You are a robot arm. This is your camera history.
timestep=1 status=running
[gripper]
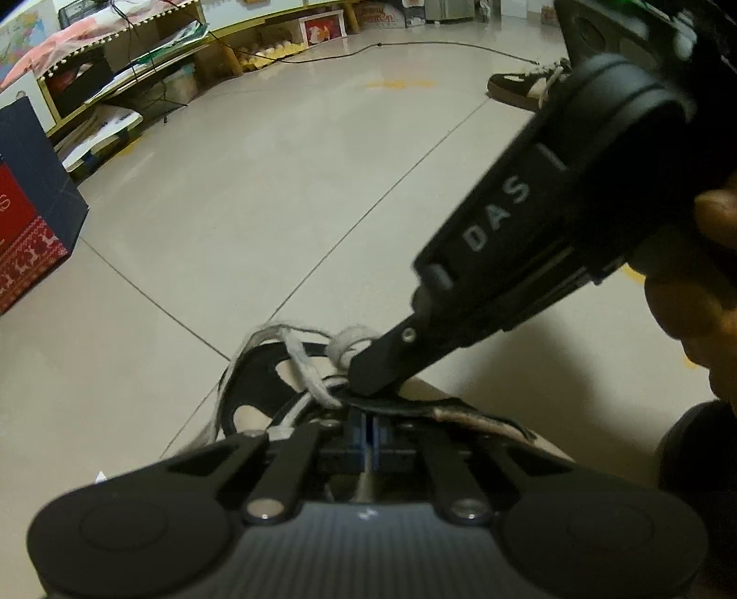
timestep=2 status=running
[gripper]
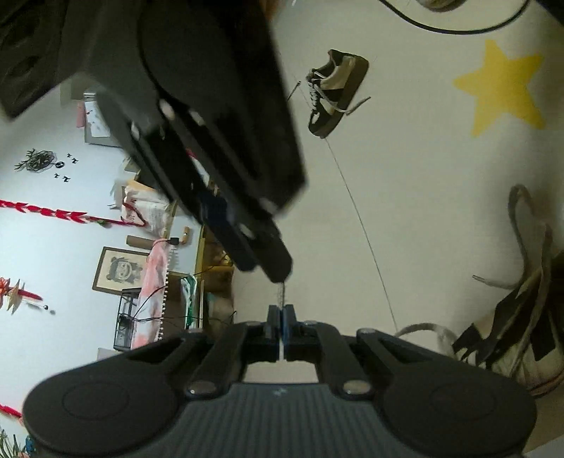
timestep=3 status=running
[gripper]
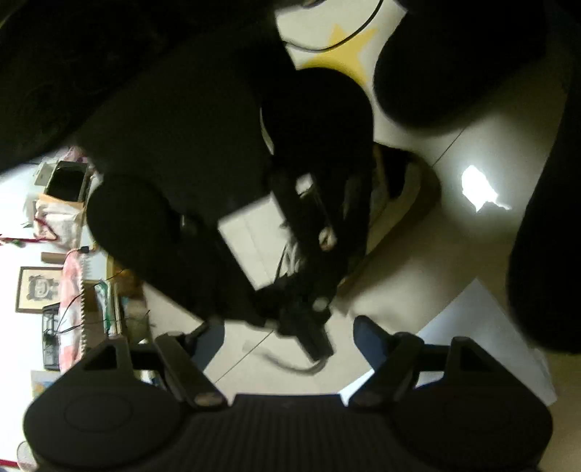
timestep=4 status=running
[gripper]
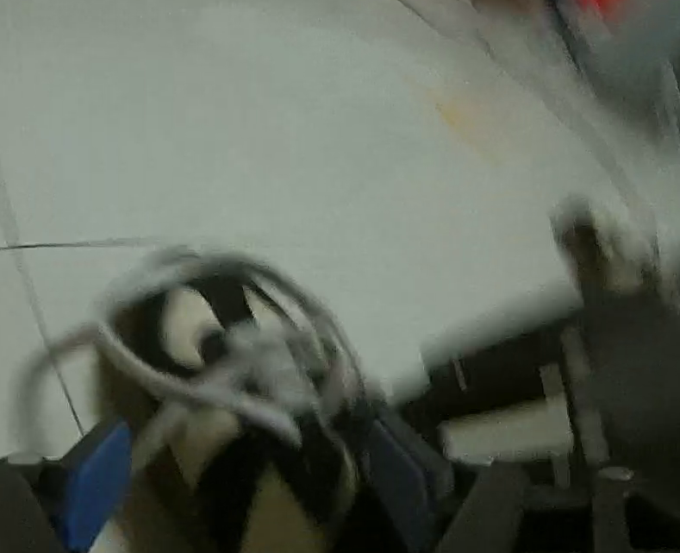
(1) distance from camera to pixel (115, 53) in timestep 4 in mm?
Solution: 472
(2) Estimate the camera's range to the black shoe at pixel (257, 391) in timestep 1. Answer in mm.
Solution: 174
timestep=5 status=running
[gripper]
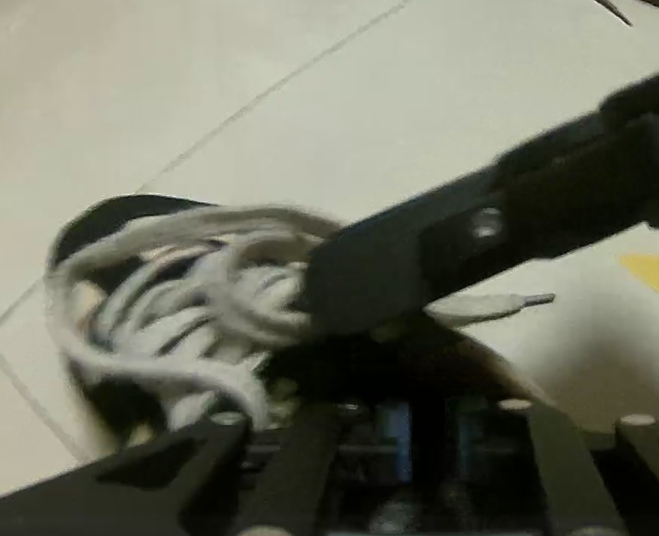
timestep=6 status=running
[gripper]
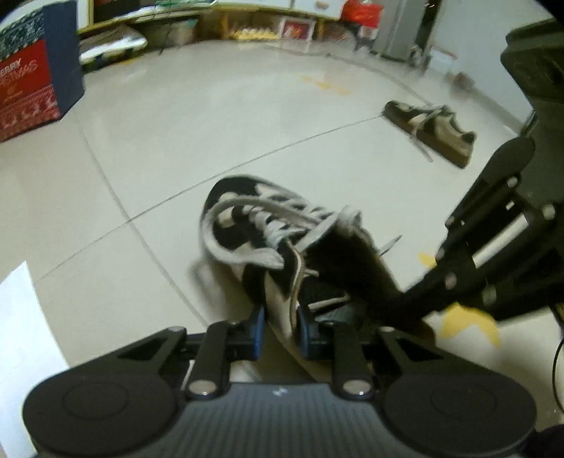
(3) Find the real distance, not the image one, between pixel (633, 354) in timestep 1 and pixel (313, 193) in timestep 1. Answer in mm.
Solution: 347
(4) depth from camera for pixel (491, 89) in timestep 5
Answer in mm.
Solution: 358
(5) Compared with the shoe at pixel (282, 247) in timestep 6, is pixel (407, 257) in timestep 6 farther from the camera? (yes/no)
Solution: yes
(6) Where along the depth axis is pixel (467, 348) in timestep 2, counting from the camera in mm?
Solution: 228
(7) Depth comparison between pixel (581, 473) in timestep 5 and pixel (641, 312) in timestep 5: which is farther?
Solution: pixel (641, 312) in timestep 5
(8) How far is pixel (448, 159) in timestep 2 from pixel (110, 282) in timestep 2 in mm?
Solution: 1633
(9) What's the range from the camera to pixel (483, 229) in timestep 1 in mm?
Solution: 77
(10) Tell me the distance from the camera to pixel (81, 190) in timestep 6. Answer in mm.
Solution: 270
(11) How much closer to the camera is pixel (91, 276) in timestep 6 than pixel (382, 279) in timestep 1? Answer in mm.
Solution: 71
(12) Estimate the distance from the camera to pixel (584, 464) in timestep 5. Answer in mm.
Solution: 77
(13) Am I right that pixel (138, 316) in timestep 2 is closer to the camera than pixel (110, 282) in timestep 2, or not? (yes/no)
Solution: yes
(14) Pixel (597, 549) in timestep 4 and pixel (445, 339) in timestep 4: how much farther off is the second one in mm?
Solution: 384
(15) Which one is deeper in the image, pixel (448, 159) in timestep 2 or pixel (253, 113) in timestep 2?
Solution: pixel (448, 159) in timestep 2
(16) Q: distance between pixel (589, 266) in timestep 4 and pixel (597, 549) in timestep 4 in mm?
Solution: 652
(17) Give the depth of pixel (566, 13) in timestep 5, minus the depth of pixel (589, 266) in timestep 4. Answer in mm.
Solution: -243
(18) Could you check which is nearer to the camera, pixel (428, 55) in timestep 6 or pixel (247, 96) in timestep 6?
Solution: pixel (247, 96) in timestep 6
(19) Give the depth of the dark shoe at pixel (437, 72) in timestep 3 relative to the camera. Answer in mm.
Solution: 192
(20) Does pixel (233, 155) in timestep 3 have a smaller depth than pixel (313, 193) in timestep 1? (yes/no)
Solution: yes
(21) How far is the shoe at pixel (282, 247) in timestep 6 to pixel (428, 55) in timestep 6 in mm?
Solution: 3898
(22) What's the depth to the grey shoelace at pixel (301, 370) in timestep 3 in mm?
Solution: 371
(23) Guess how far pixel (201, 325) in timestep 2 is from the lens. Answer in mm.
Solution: 1115
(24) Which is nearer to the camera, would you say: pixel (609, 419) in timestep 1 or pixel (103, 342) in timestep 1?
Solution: pixel (609, 419) in timestep 1
